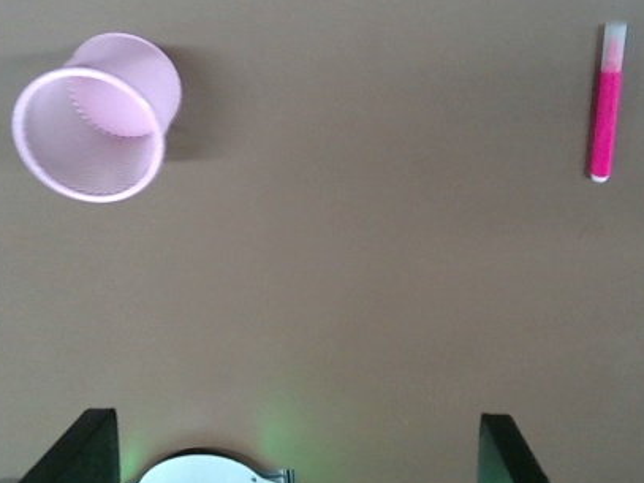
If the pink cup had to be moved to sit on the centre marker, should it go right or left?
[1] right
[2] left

[1] right

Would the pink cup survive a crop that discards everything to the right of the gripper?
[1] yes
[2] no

[1] yes

